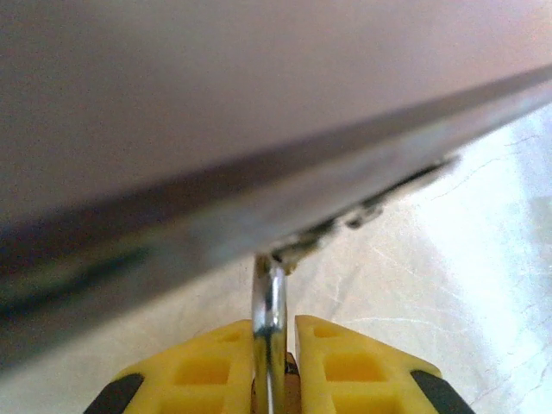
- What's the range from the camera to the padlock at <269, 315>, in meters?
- 0.068m.
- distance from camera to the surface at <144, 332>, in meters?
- 0.088m.
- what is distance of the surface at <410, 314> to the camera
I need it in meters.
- 0.143m.
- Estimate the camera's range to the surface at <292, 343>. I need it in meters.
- 0.109m.
